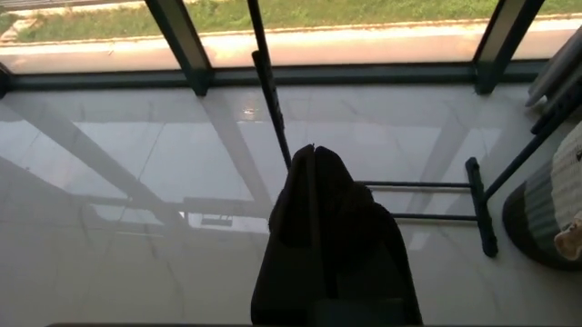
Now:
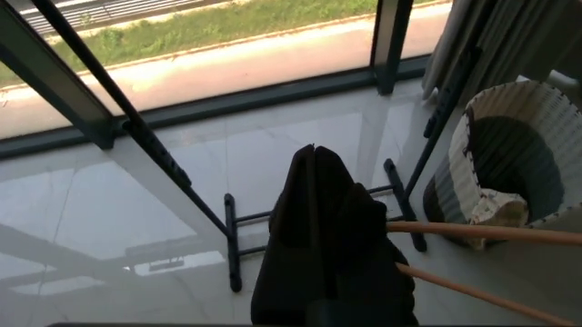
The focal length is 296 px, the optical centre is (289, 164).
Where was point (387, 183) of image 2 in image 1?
[465, 181]
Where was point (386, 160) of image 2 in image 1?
[469, 158]
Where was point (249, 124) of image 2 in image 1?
[334, 98]
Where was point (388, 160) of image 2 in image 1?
[472, 158]
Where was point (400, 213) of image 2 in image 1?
[474, 214]
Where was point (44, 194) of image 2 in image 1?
[143, 125]
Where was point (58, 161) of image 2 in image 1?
[158, 99]
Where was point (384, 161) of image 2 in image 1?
[467, 159]
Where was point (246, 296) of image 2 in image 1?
hidden
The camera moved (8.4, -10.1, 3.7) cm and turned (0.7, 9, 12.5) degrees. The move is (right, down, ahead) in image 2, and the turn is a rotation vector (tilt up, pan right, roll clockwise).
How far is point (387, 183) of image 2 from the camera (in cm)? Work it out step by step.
Same point in image 1: (465, 181)
Lens distortion: small
With the camera's turn undone = (465, 181) rotated by (-0.7, -9, -12.5) degrees = (407, 152)
Parallax in y = 152 − 183 = -31 px
Pixels from centre = 152 − 164 = -12 px
Depth = (focal length × move down − pixels from centre × move ahead) / parallax = (296 × (-10.1) − (-12) × 3.7) / (-31) = (-2989.6 − (-44.4)) / (-31) = -2945.2 / (-31) = 95.0 cm
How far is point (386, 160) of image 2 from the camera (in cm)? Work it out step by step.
Same point in image 1: (469, 158)
Lens distortion: small
With the camera's turn undone = (469, 158) rotated by (-0.7, -9, -12.5) degrees = (406, 131)
Parallax in y = 131 − 160 = -29 px
Pixels from centre = 131 − 164 = -33 px
Depth = (focal length × move down − pixels from centre × move ahead) / parallax = (296 × (-10.1) − (-33) × 3.7) / (-29) = (-2989.6 − (-122.1)) / (-29) = -2867.5 / (-29) = 98.9 cm
